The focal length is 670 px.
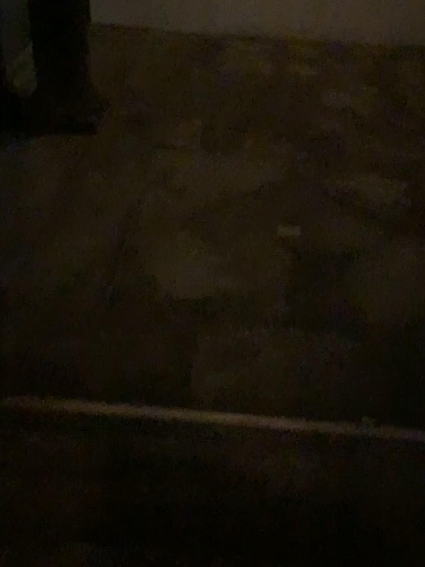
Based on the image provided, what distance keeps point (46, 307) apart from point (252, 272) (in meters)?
1.12

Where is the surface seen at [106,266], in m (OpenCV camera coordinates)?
(-0.58, -0.10, 3.71)

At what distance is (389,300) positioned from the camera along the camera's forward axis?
3.55 meters

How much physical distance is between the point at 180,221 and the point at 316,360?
1.39 meters

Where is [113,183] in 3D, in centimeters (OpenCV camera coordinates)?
(-66, -67, 445)

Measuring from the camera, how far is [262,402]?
9.29ft

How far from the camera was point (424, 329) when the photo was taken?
337 centimetres

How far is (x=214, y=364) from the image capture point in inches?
122

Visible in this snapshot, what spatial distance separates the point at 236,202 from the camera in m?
4.31

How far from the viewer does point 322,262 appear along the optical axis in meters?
3.81

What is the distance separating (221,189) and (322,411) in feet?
6.83

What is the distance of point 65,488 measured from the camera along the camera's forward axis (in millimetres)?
2013

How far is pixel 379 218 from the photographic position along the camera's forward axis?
4.22 metres

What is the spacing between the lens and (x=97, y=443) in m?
2.29

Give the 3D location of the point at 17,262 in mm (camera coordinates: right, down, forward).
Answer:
(-1065, -115, 3695)
